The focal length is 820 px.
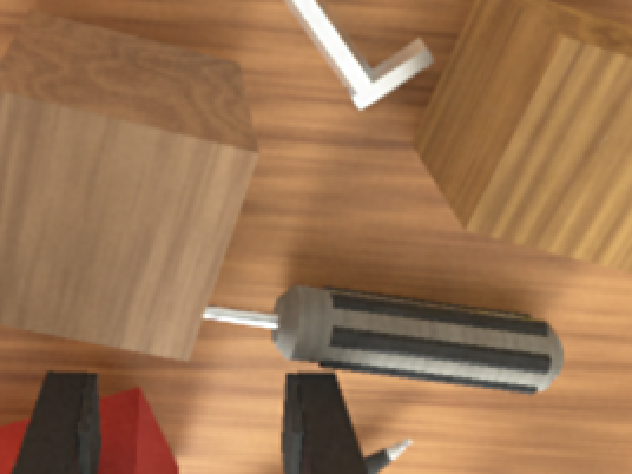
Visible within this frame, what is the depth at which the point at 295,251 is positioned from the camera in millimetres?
178

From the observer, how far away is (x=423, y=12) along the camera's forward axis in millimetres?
155

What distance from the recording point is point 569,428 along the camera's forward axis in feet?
0.714

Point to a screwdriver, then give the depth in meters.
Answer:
(399, 338), 0.175 meters

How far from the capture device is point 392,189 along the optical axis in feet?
0.570

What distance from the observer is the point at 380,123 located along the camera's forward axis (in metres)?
0.165

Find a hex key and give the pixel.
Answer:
(326,22)

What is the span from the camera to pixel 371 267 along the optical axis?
0.183 m
